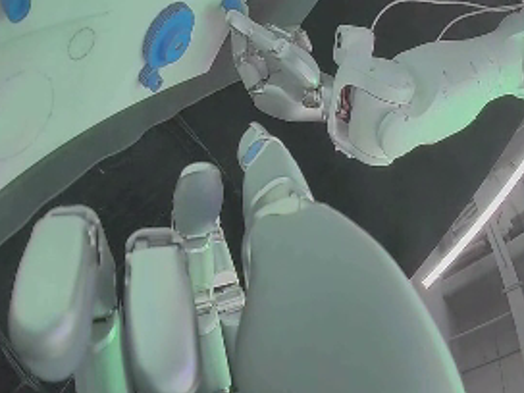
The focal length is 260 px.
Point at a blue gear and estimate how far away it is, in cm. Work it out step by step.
Pixel: (166, 41)
Opposite edges: (144, 85), (185, 4)
Span in pixels = √((185 - 144)² + (85 - 4)²) = 91 px
Physical span ≈ 7.8 cm
Depth = focal length × physical span / span in pixels = 260 × 7.8 / 91 = 22.3 cm
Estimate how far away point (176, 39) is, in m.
0.21
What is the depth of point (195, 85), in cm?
38.7
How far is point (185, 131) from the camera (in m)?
0.73
